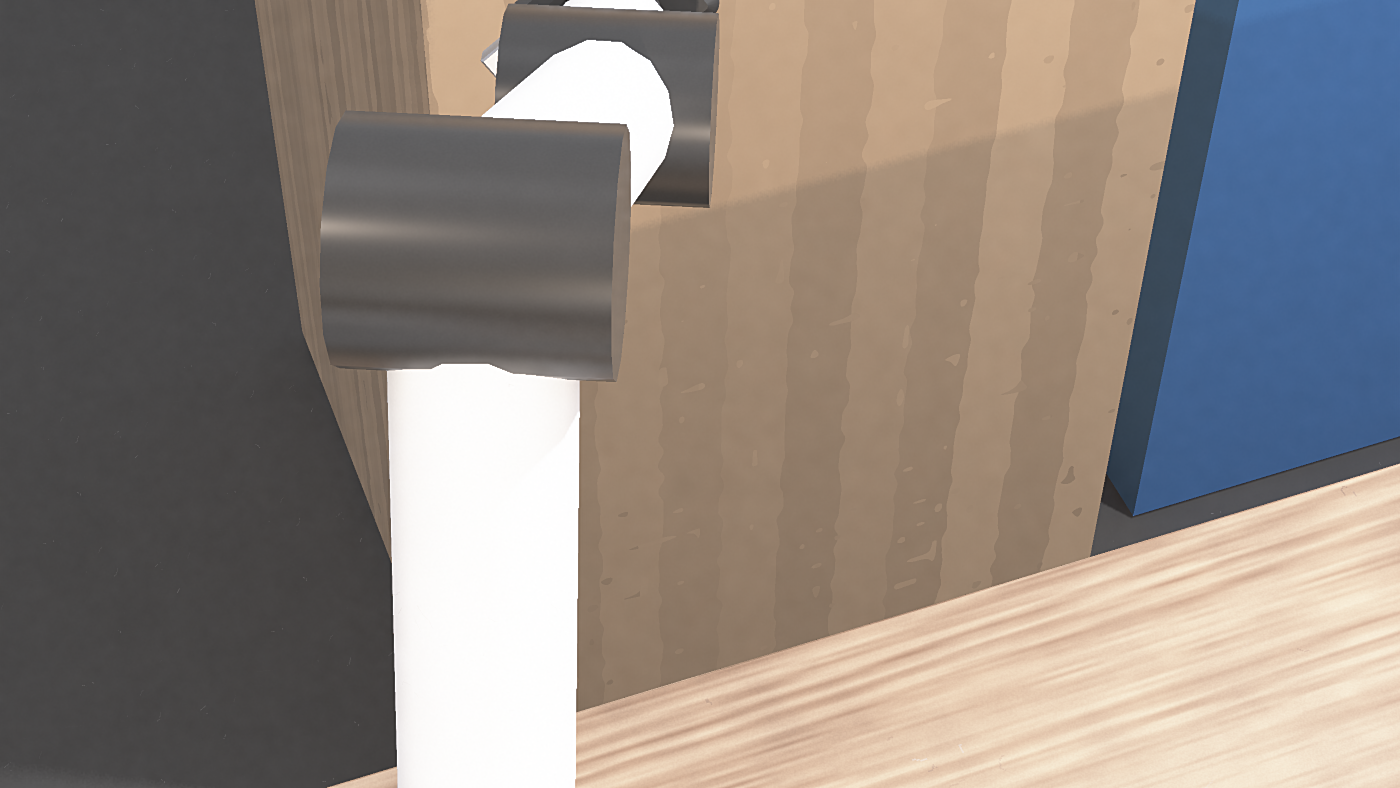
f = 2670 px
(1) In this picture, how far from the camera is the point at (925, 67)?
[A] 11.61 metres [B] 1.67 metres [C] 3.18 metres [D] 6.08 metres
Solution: [B] 1.67 metres
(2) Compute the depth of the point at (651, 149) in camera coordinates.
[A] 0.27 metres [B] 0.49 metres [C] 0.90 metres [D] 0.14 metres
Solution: [C] 0.90 metres
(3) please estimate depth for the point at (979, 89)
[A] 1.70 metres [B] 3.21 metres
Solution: [A] 1.70 metres
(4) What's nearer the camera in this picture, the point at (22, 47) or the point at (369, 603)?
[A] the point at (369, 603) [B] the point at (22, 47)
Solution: [A] the point at (369, 603)
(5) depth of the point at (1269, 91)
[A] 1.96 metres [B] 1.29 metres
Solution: [A] 1.96 metres
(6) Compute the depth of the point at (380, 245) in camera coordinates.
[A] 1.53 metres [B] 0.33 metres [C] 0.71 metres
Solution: [C] 0.71 metres
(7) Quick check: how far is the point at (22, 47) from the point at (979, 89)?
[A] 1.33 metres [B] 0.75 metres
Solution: [A] 1.33 metres
